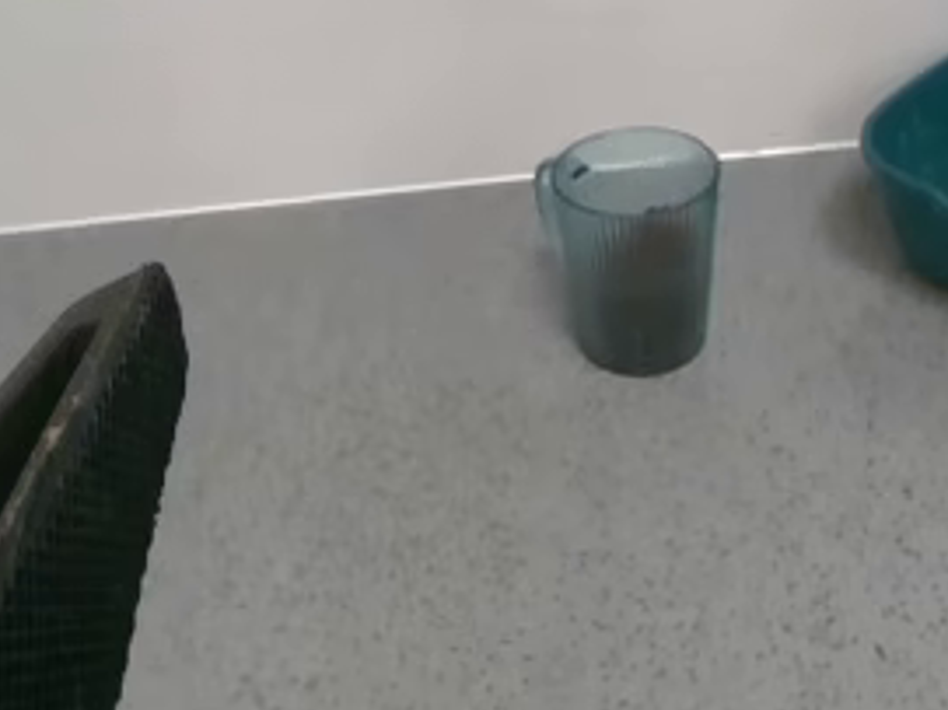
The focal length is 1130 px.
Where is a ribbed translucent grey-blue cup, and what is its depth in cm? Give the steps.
Pixel: (631, 271)
Opposite edges: (627, 131), (627, 372)
Apparent size = 372 - 131 = 241 px
Actual size: about 12.9 cm
Distance from the camera = focal length * actual size / apparent size = 1130 * 12.9 / 241 = 60.5 cm
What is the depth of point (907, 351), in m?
0.600
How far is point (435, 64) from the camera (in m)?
0.737
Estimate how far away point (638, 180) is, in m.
0.612
